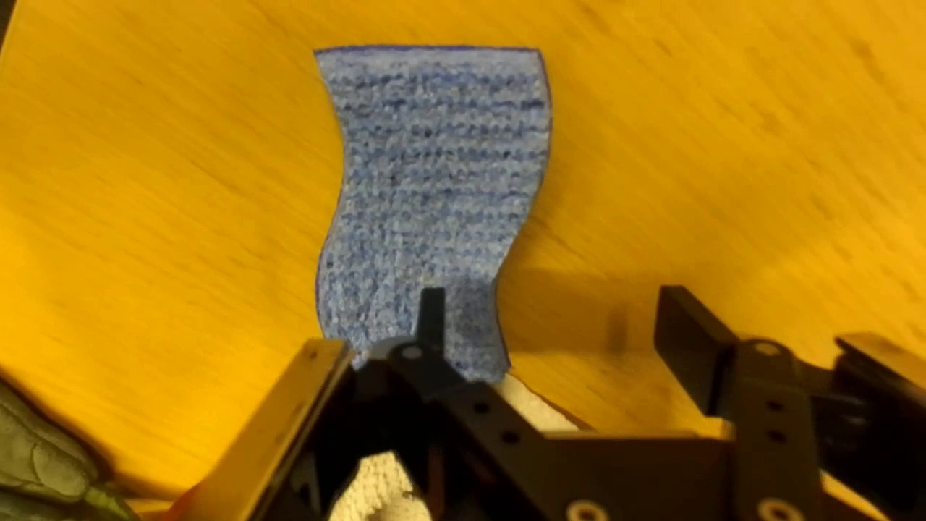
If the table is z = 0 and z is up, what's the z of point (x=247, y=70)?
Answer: Point (x=247, y=70) is 0.0 centimetres above the table.
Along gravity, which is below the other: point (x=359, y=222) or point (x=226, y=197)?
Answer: The one that's lower is point (x=226, y=197).
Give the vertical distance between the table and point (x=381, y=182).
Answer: Relative to the table, the height of point (x=381, y=182) is 1.9 centimetres.
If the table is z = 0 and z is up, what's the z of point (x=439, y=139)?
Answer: Point (x=439, y=139) is 2.0 centimetres above the table.
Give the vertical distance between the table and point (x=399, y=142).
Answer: Point (x=399, y=142) is 2.0 centimetres above the table.
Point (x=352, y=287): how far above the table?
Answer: Relative to the table, the height of point (x=352, y=287) is 2.4 centimetres.
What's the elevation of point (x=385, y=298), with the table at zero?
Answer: Point (x=385, y=298) is 2.5 centimetres above the table.
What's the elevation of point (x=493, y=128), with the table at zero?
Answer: Point (x=493, y=128) is 2.1 centimetres above the table.
